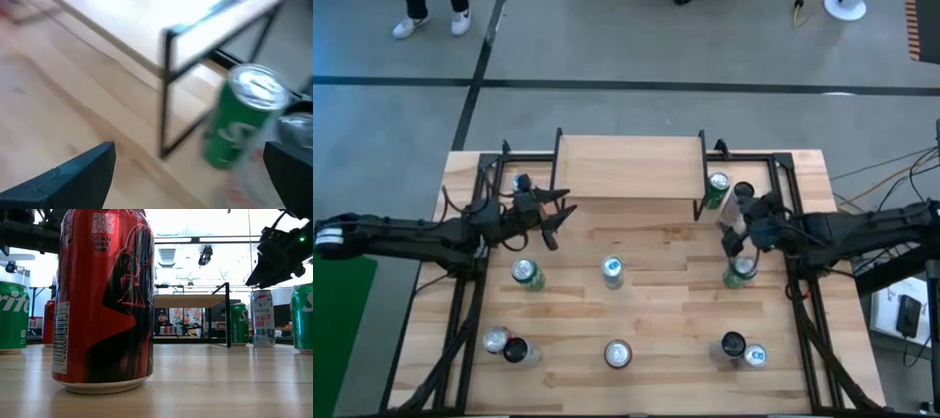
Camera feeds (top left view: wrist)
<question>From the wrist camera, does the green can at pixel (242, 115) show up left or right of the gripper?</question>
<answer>right</answer>
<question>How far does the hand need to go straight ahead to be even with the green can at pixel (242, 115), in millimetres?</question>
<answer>74</answer>
